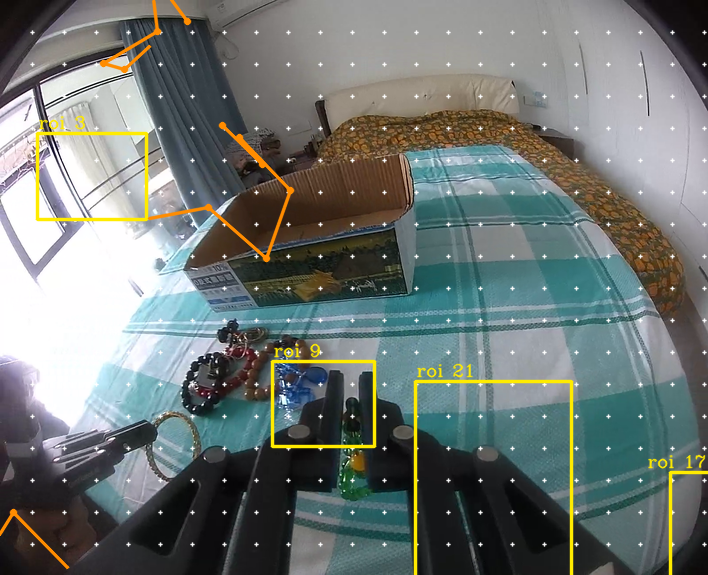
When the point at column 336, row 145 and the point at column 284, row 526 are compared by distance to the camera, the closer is the point at column 284, row 526.
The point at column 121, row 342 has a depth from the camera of 39.3 centimeters.
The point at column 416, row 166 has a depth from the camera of 54.6 centimeters.
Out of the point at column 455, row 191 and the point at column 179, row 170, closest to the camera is the point at column 455, row 191.
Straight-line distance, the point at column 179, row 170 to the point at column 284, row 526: 205.1 centimeters.
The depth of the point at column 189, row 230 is 218.3 centimeters.
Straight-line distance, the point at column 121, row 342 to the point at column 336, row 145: 198.7 centimeters.
